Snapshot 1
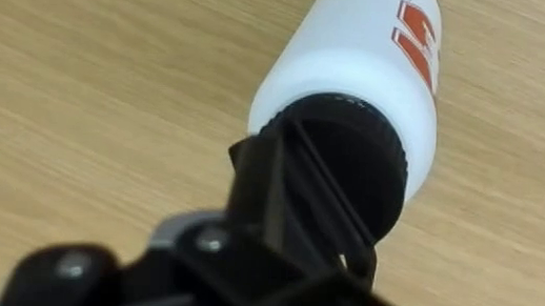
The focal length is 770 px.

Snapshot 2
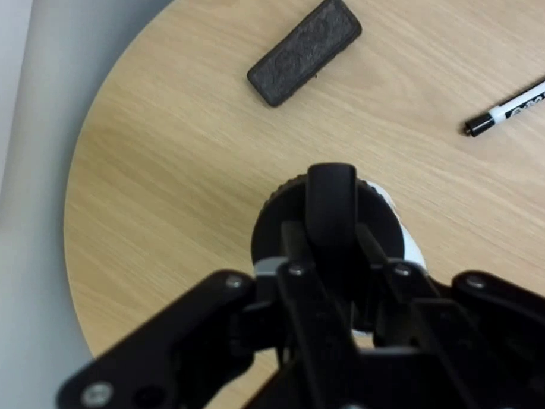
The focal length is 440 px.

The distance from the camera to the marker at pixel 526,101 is 45.5 cm.
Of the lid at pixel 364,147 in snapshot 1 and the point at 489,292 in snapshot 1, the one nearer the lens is the lid at pixel 364,147 in snapshot 1.
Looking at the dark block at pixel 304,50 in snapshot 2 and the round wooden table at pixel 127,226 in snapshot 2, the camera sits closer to the dark block.
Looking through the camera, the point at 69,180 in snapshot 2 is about 56.3 cm away.
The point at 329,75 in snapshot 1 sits 33.8 cm from the camera.
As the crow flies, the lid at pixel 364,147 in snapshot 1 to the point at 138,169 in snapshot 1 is 34.6 cm.
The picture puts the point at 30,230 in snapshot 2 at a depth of 55.0 cm.
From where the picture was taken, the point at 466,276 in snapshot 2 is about 12.6 cm away.
